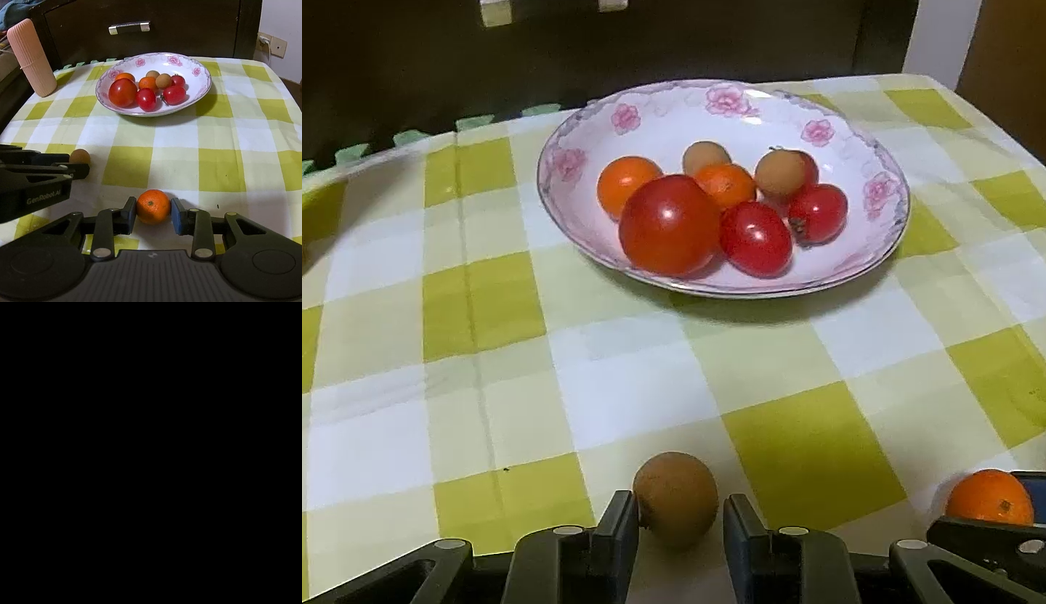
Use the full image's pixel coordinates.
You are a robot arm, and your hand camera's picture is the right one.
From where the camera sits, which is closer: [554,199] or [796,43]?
[554,199]

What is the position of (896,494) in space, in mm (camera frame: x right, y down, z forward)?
(81, 68, 176)

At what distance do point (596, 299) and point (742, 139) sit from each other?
0.465 feet

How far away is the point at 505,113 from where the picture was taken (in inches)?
13.55

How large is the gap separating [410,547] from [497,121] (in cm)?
28.0

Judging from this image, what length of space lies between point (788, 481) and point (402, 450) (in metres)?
0.143

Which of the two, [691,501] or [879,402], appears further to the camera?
[879,402]

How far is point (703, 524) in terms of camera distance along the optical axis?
0.145 metres

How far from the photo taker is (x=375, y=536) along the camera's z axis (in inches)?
6.08

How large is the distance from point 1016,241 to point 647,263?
22.0cm

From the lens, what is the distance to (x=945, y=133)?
34.5cm

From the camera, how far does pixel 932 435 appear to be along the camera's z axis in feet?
0.636

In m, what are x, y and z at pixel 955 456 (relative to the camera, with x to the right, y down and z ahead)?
(0.111, 0.058, 0.187)

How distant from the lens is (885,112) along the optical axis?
14.00 inches

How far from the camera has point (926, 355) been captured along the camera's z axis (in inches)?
8.68

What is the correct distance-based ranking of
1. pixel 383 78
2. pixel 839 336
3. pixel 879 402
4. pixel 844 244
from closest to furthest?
pixel 879 402
pixel 839 336
pixel 844 244
pixel 383 78

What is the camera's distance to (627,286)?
240mm
